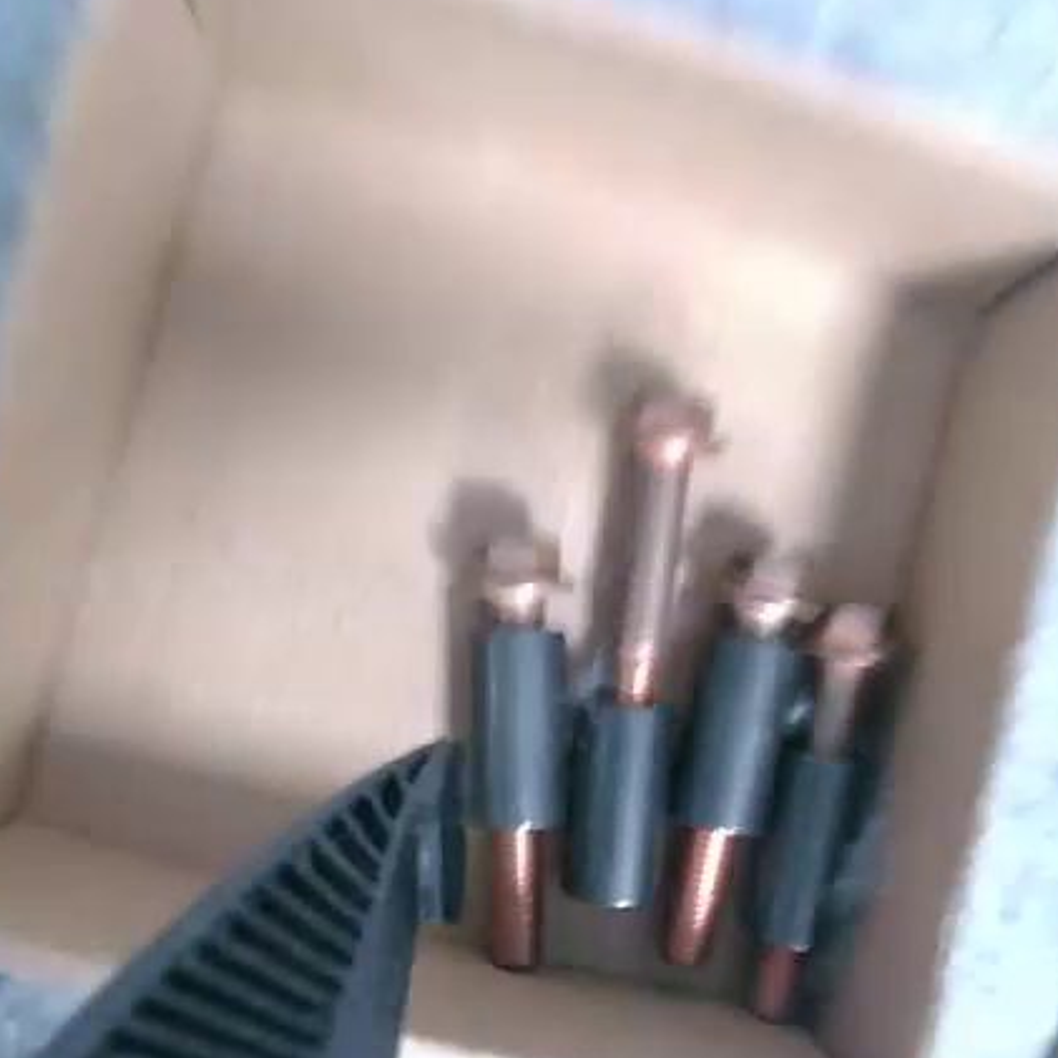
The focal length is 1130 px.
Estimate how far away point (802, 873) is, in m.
0.199
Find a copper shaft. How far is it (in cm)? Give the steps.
Position in the image: (709, 850)
Edge pixels: (691, 963), (709, 831)
Span in pixels = sqrt((709 - 691)^2 + (963 - 831)^2) = 133 px
Actual span: about 2.5 cm
Depth = focal length * actual span / span in pixels = 1130 * 2.5 / 133 = 21.2 cm
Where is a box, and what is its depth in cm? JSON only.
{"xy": [373, 222], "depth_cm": 21.2}
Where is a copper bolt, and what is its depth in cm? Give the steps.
Position in the image: (674, 423)
Edge pixels: (653, 696), (675, 396)
Span in pixels = sqrt((675 - 653)^2 + (696 - 396)^2) = 301 px
Actual span: about 5.5 cm
Depth = focal length * actual span / span in pixels = 1130 * 5.5 / 301 = 20.6 cm
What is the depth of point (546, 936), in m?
0.209
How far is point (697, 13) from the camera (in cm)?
22.0
